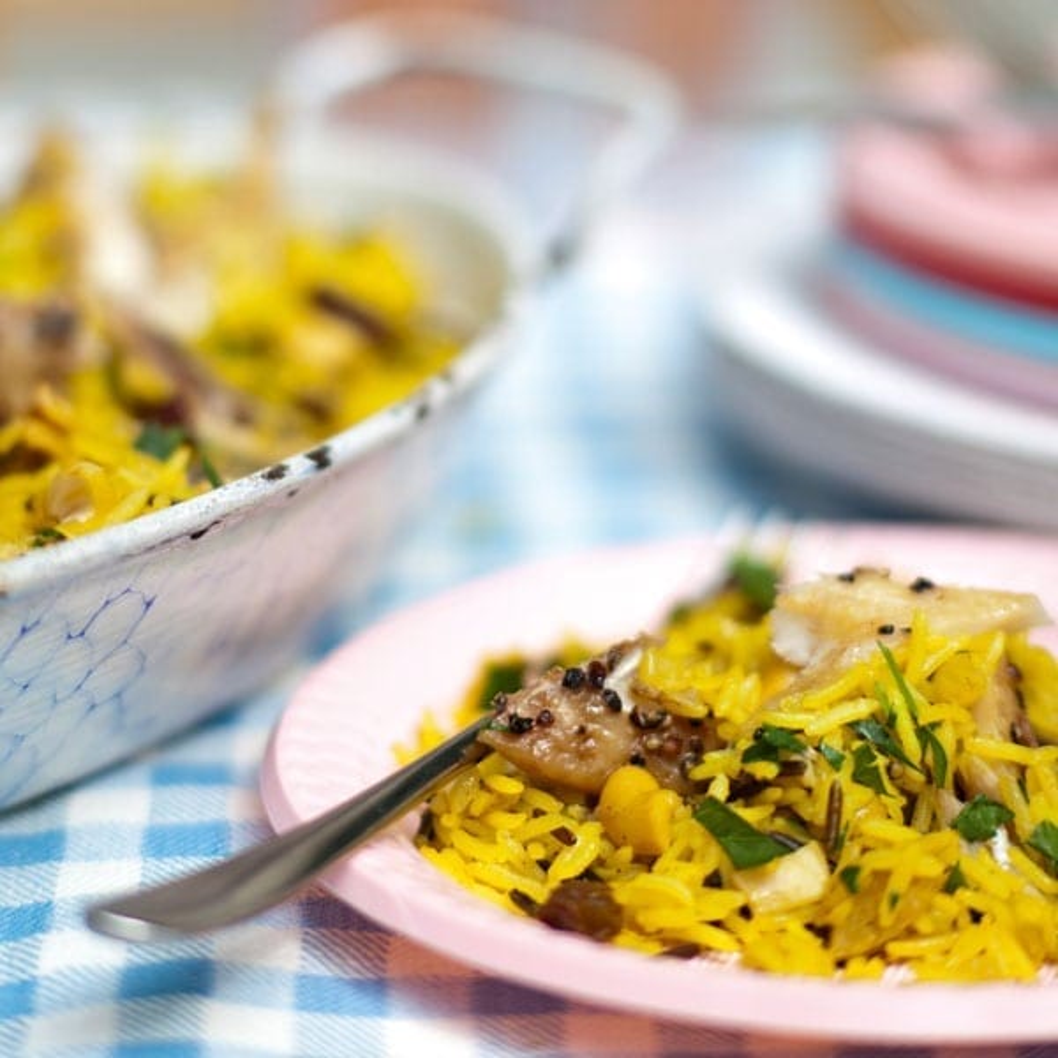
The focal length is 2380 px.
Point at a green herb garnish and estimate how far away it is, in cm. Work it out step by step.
Location: (737, 834)
Opposite edges: (699, 806), (773, 859)
Size in the image = √((773 - 699)² + (859 - 806)²) = 91 px
Real size ≈ 1.9 cm
Distance from the camera = focal length · real size / size in the image = 2380 · 1.9 / 91 = 49.7 cm
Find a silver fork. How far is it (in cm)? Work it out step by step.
Location: (344, 819)
Opposite edges: (133, 940), (789, 528)
Size in the image = √((789 - 133)² + (940 - 528)²) = 775 px
Real size ≈ 15.7 cm
Distance from the camera = focal length · real size / size in the image = 2380 · 15.7 / 775 = 48.2 cm
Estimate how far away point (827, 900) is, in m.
0.494
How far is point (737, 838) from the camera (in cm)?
49.7
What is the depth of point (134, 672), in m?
0.543
